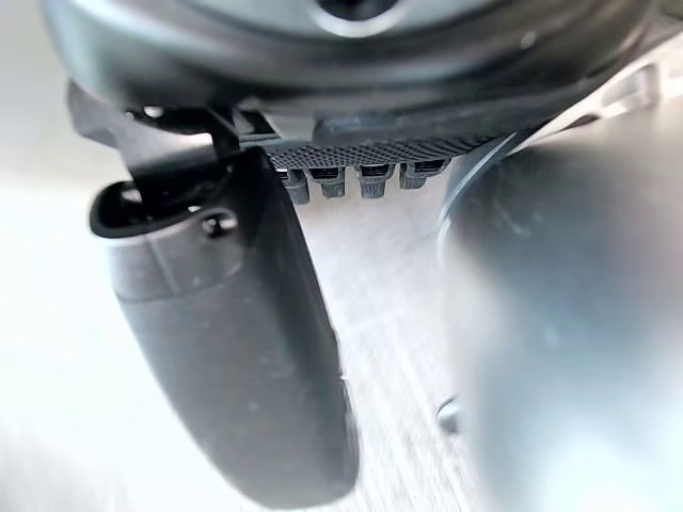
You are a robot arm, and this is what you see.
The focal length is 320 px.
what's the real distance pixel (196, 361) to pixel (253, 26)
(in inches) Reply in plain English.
approx 2.2 inches
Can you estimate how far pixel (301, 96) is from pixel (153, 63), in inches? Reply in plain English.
I get 0.8 inches.
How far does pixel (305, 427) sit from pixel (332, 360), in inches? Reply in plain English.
roughly 0.7 inches
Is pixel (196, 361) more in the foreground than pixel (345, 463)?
yes
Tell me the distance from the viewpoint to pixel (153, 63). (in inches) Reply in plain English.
The depth is 1.7 inches.
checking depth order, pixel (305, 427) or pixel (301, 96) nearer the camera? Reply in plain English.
That would be pixel (301, 96).
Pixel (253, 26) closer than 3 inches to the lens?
yes
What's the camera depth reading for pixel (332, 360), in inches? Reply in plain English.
That's 3.3 inches.
